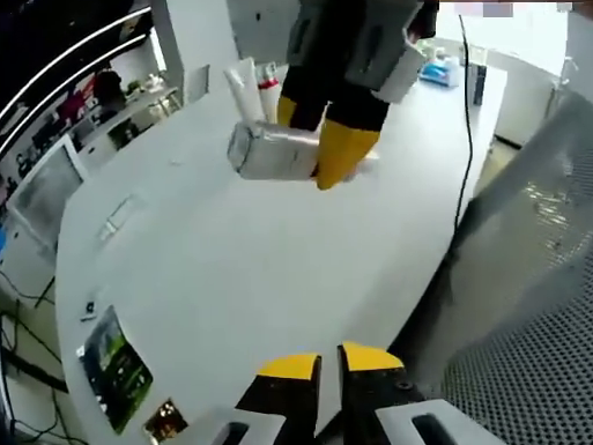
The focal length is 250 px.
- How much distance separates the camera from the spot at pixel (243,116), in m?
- Maybe 0.417 meters.
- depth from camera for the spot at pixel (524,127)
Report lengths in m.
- The depth is 1.314 meters.
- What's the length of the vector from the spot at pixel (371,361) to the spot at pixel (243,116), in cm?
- My estimate is 43.8 centimeters.
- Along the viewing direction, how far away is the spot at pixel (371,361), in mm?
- Roughly 80 millimeters from the viewpoint.
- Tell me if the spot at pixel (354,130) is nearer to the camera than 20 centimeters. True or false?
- True.
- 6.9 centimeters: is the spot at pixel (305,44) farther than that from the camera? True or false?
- True.
